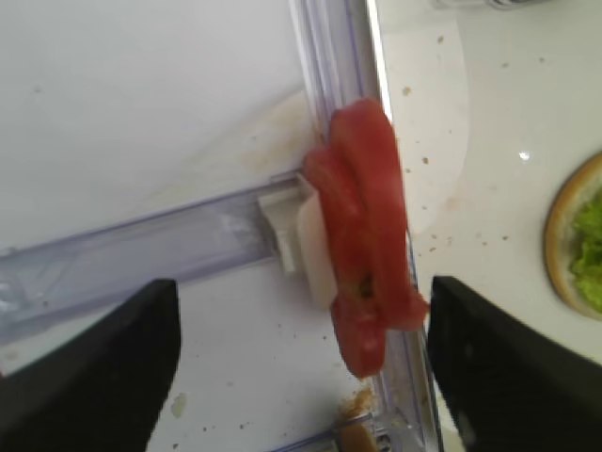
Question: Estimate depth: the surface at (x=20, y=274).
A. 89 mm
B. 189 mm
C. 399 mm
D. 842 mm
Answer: B. 189 mm

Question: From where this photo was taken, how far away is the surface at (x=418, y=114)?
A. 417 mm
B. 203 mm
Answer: B. 203 mm

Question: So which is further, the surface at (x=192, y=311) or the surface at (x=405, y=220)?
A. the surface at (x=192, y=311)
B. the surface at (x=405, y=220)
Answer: A. the surface at (x=192, y=311)

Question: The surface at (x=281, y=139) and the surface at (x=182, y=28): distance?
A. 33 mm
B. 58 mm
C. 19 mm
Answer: B. 58 mm

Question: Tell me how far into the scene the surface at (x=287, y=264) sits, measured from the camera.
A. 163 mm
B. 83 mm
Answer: A. 163 mm

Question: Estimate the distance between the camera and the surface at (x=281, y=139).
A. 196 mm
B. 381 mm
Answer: A. 196 mm

